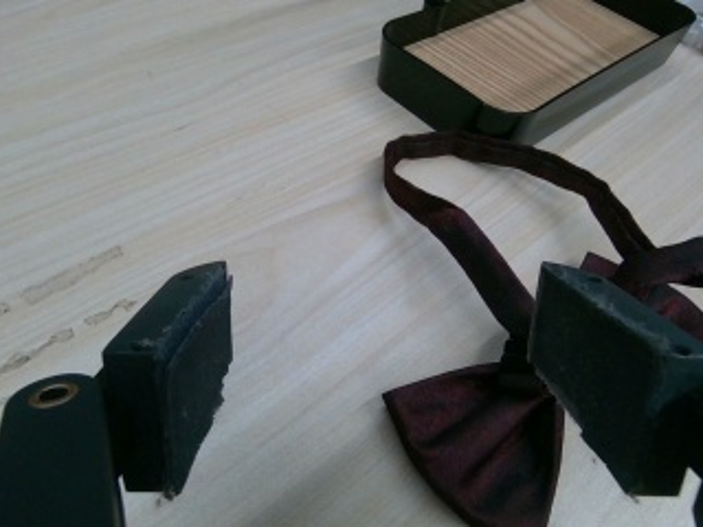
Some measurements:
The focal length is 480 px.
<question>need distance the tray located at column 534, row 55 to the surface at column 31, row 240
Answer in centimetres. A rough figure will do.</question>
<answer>I'd say 29 cm.</answer>
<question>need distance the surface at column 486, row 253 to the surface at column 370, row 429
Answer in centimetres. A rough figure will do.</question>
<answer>I'd say 7 cm.</answer>
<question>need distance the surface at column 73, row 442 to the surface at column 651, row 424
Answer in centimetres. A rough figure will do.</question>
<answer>I'd say 8 cm.</answer>
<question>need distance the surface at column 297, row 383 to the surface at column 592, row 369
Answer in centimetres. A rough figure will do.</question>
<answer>I'd say 11 cm.</answer>
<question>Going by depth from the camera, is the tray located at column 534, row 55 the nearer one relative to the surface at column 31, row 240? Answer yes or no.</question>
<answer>no</answer>
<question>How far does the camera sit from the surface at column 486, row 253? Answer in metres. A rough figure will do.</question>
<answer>Depth: 0.17 m.</answer>
